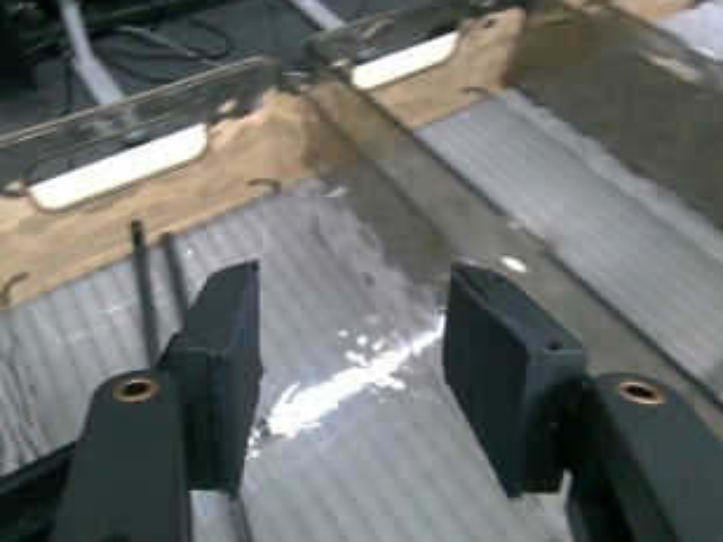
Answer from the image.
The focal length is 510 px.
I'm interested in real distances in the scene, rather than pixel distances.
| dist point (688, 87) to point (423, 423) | 22 cm |
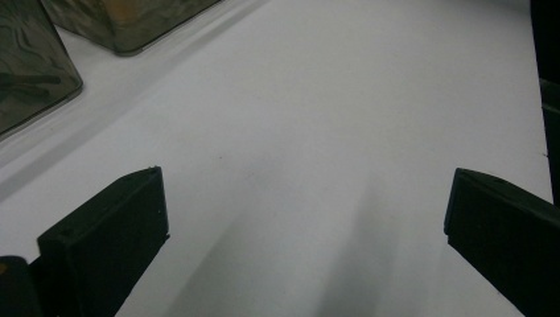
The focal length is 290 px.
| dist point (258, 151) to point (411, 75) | 14 cm |
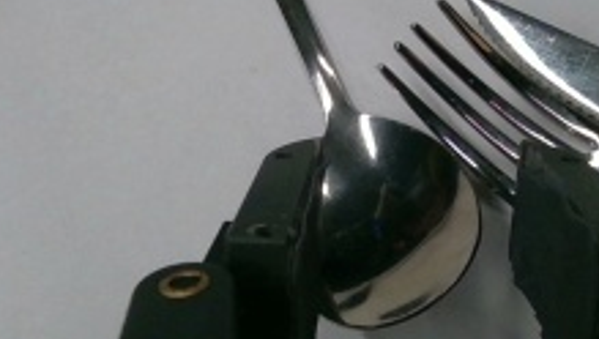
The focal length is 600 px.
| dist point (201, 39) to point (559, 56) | 9 cm |
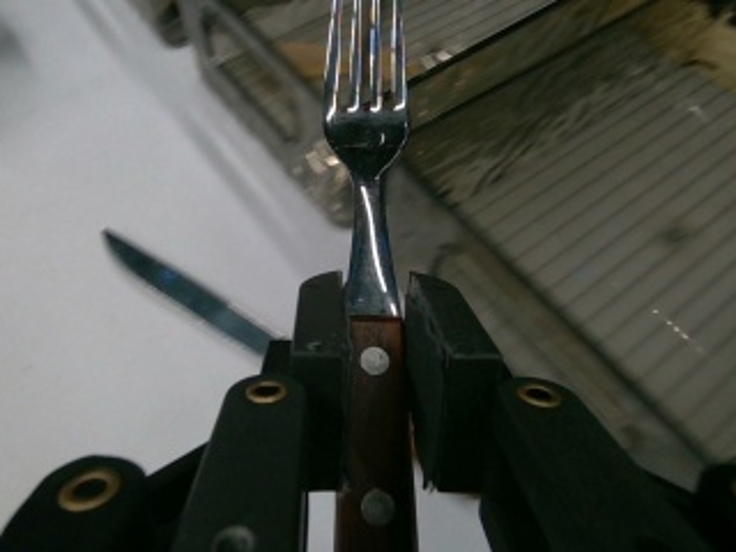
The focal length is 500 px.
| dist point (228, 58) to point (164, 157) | 6 cm |
